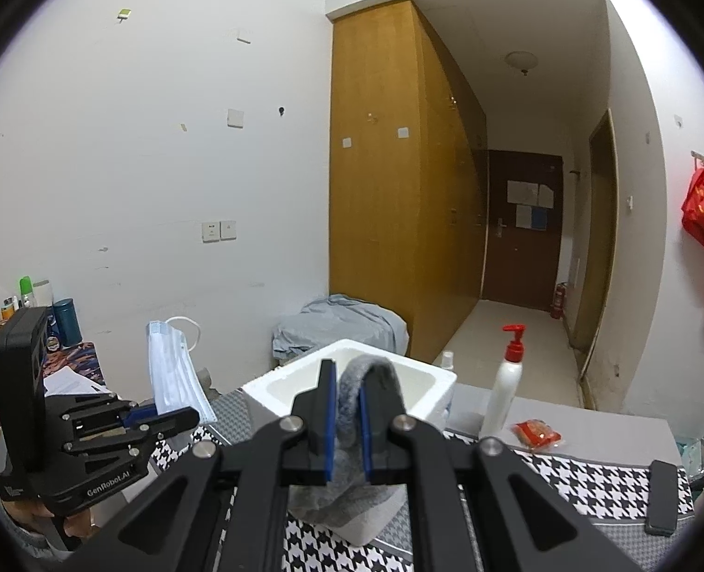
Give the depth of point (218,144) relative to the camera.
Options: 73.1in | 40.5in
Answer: 40.5in
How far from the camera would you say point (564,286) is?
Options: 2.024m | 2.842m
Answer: 2.842m
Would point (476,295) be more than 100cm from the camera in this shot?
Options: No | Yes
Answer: Yes
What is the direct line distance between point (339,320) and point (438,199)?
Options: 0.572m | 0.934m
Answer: 0.934m
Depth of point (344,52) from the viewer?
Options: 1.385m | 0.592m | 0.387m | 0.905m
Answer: 1.385m
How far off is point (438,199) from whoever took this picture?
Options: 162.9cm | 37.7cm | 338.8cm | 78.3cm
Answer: 162.9cm
